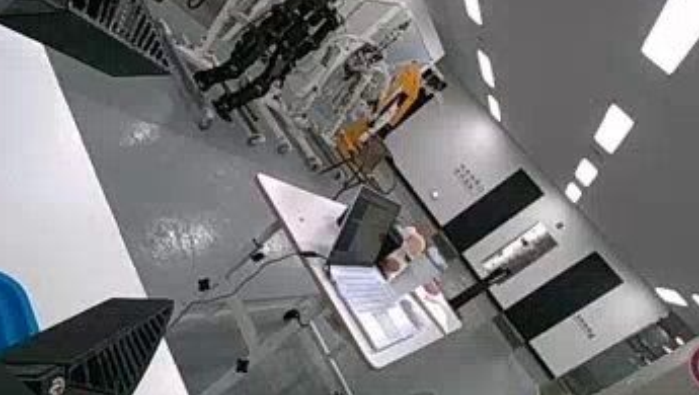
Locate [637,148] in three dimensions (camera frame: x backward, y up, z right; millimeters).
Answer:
(-4632, 505, 2956)

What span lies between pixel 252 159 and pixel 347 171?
234.0 cm

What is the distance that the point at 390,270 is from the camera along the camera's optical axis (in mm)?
1563

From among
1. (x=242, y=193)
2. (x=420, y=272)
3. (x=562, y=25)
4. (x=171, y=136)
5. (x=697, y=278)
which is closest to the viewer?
(x=420, y=272)

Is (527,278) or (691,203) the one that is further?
(527,278)

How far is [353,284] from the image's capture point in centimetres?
119.1

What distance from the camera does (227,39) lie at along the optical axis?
4.018 meters

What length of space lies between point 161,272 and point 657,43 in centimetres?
328.2

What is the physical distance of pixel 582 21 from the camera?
3.738 metres

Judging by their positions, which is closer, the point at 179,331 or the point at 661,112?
the point at 179,331

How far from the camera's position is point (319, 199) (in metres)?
1.513

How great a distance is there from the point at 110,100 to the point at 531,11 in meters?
3.959

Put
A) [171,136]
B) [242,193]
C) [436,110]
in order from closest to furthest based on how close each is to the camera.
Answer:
1. [171,136]
2. [242,193]
3. [436,110]

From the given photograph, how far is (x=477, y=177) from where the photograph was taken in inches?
309.05

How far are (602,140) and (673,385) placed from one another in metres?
3.747

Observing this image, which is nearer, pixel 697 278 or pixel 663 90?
pixel 663 90

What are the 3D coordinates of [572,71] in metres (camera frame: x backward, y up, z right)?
(-4.602, 1.304, 2.298)

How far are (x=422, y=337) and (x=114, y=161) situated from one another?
5.069 ft

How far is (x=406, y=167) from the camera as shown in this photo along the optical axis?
26.333ft

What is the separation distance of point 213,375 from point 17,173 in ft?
4.328

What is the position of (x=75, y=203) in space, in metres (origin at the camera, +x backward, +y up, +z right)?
(-0.482, -0.007, -0.310)

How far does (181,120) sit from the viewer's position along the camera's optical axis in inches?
109.78

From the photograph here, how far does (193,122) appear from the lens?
2.925 meters
